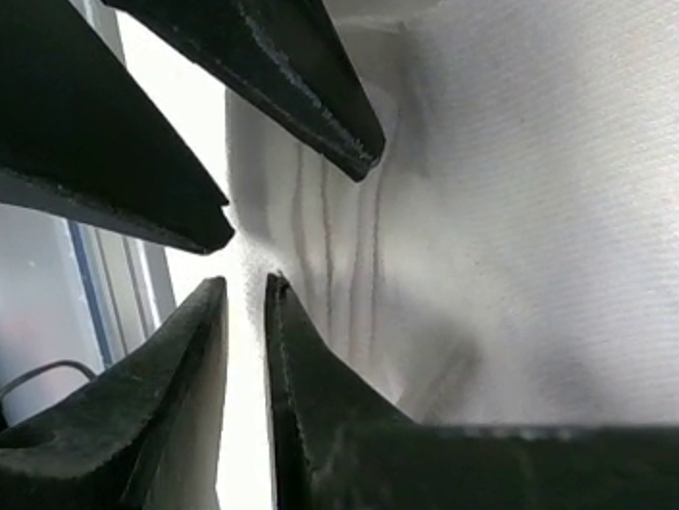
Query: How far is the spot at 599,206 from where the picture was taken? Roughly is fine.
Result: 11 centimetres
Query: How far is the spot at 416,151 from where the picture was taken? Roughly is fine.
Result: 14 centimetres
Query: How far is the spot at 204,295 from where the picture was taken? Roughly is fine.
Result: 14 centimetres
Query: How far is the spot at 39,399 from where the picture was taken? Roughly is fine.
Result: 51 centimetres
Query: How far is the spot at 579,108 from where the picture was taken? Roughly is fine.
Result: 11 centimetres
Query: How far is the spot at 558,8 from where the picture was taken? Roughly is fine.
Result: 11 centimetres
